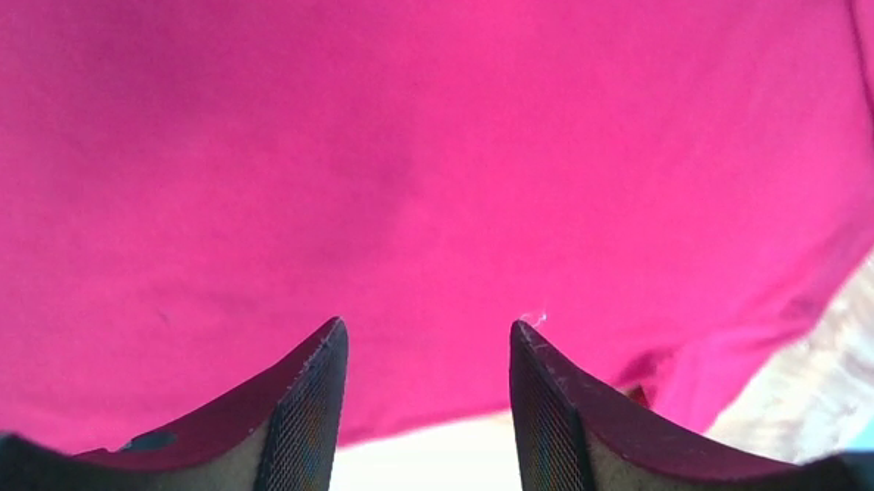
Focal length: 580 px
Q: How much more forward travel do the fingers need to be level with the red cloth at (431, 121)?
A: ~4 in
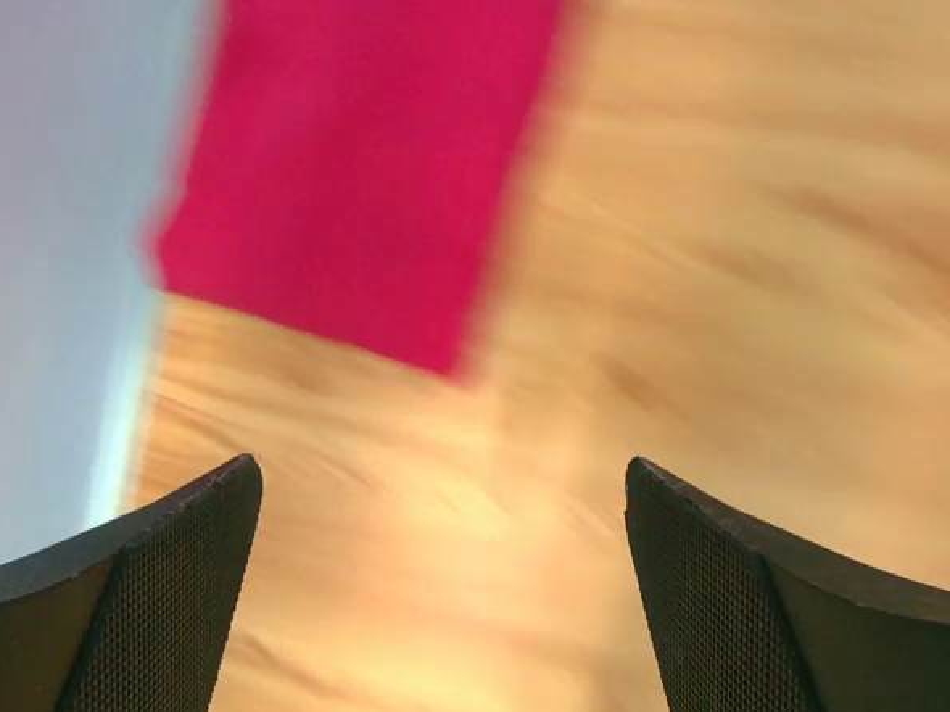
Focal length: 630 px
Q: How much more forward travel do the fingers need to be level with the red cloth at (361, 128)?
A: ~11 in
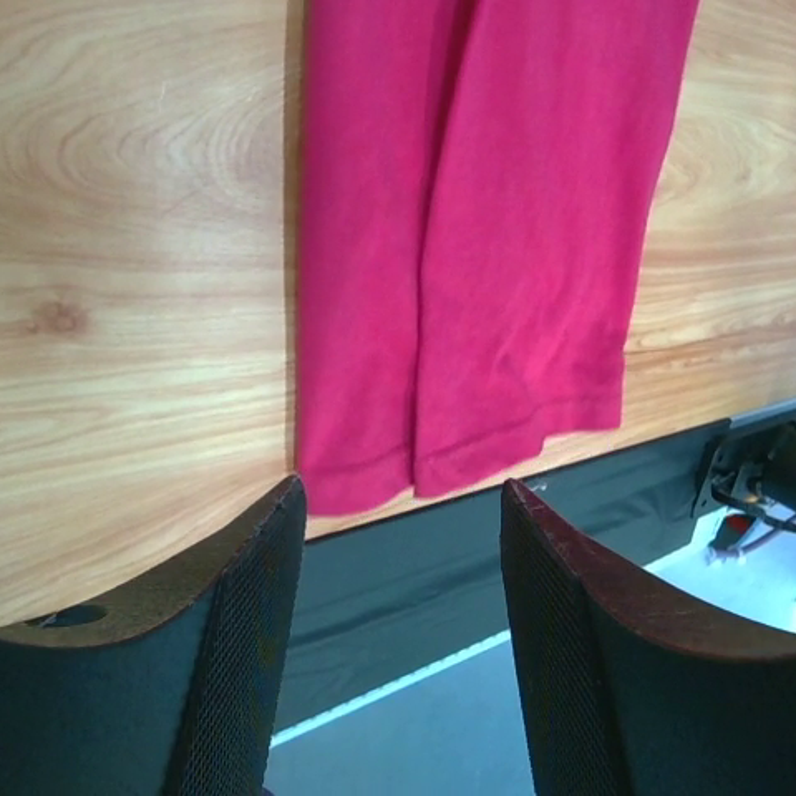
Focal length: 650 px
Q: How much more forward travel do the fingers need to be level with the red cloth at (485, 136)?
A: ~6 in
